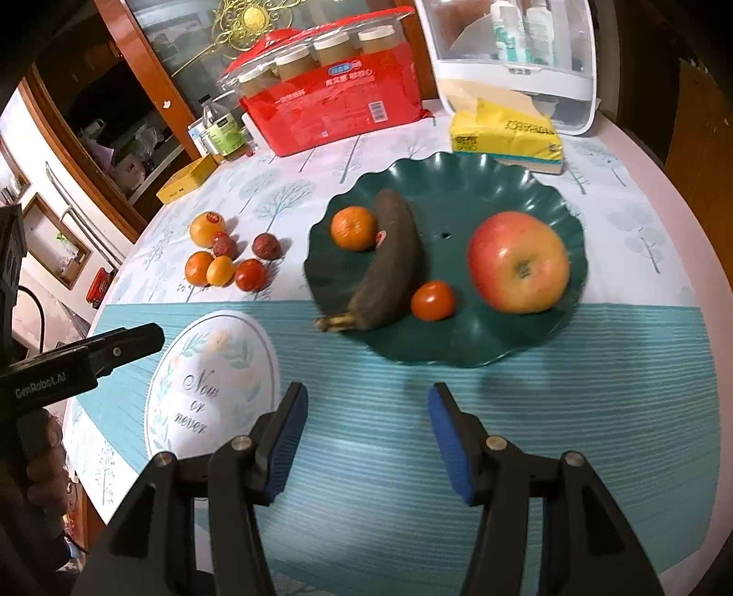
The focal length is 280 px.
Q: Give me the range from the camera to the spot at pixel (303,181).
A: Depth: 37.4 cm.
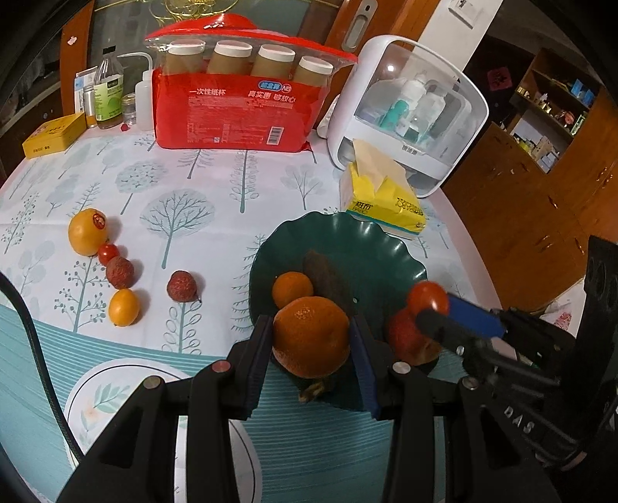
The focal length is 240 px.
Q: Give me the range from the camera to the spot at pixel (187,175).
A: Depth: 30.7 cm.
